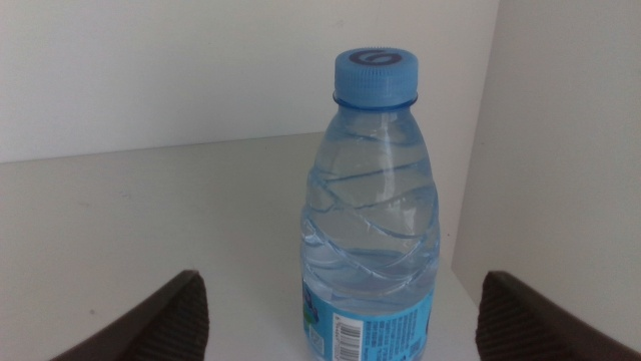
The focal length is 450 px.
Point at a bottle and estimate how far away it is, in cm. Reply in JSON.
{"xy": [371, 236], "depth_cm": 18.6}
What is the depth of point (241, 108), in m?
0.465
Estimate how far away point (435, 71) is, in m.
0.489
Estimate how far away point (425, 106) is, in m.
0.511
